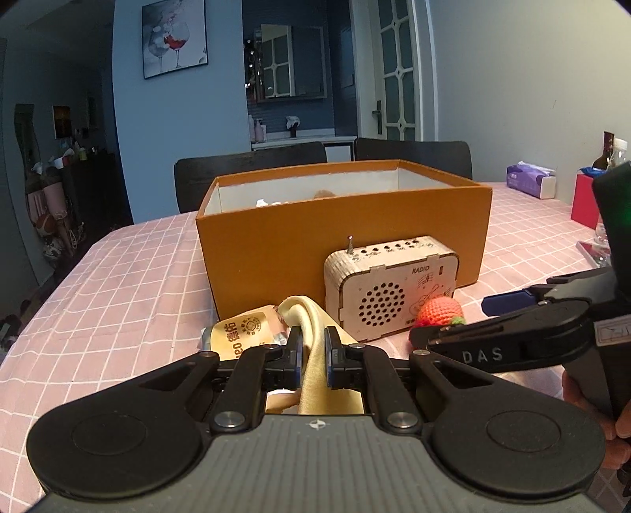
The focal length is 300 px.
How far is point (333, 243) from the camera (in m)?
0.243
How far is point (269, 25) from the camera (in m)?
1.833
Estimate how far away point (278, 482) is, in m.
0.042
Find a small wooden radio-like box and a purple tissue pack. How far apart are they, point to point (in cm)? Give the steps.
Small wooden radio-like box: pixel (378, 287), depth: about 22.3 cm
Purple tissue pack: pixel (535, 180), depth: about 67.2 cm
Difference across the image: about 65.9 cm
Depth difference = 67.2 - 22.3 = 44.9 cm
Straight-line distance = sqrt(difference across the image^2 + depth difference^2) = sqrt(65.9^2 + 44.9^2) = 79.7 cm
